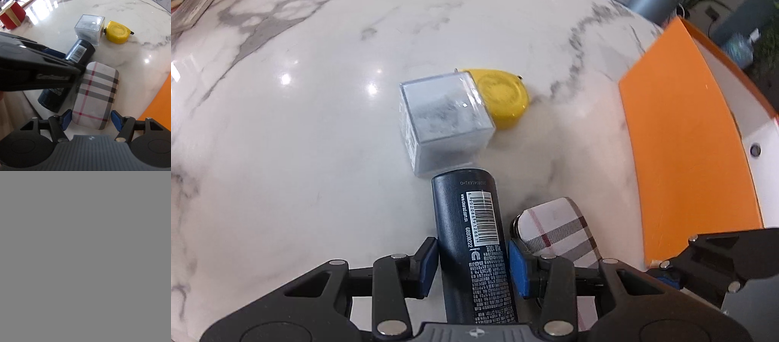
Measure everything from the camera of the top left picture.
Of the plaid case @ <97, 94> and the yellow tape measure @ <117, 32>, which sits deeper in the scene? the yellow tape measure
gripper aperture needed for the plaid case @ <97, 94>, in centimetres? around 5.0 cm
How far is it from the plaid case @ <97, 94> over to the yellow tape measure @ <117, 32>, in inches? around 5.1 in
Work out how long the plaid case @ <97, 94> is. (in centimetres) around 8.7 cm
